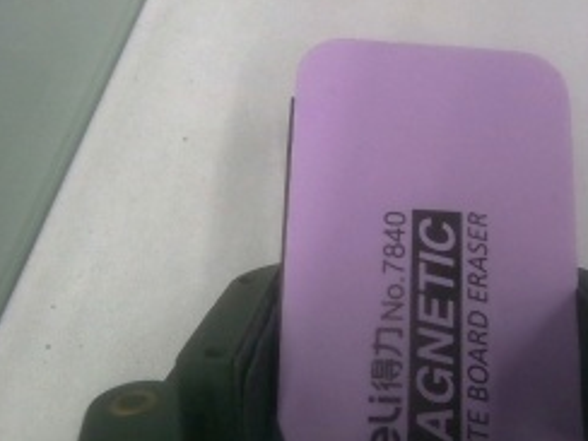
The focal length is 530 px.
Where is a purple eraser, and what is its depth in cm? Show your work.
Pixel: (430, 396)
Opposite edges: (283, 301), (572, 301)
Size in the image = 572 - 283 = 289 px
True size: about 4.3 cm
Depth = focal length * true size / size in the image = 530 * 4.3 / 289 = 7.9 cm
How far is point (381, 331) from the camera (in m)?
0.07
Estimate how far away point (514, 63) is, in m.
0.09
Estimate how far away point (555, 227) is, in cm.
8.0
